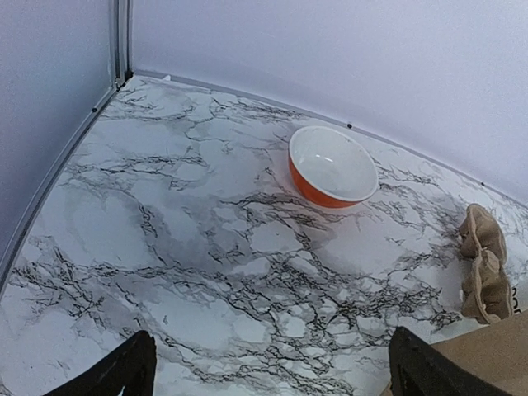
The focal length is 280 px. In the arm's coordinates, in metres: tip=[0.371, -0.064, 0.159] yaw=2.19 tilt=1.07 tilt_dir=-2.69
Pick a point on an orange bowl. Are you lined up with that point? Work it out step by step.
Orange bowl: pixel (334, 173)
Going straight down, the gripper lands at: (223, 364)
Gap right in the image ≈ 0.126 m
Gap up in the image ≈ 0.225 m
Image right, in the arm's axes = (cos(yaw), sin(yaw)) = (cos(2.19), sin(2.19)) = (-0.580, 0.814)
Image up, in the arm's axes = (-sin(yaw), cos(yaw)) = (-0.814, -0.580)
Move = gap right * image right + gap up * image up = 0.126 * (-0.580, 0.814) + 0.225 * (-0.814, -0.580) = (-0.256, -0.028) m
Goal = tip + move = (0.371, -0.064) + (-0.256, -0.028) = (0.115, -0.092) m
Length of the move = sqrt((-0.256)^2 + (-0.028)^2) = 0.258 m
Lined up (within 0.02 m)? 0.258 >= 0.02, so no
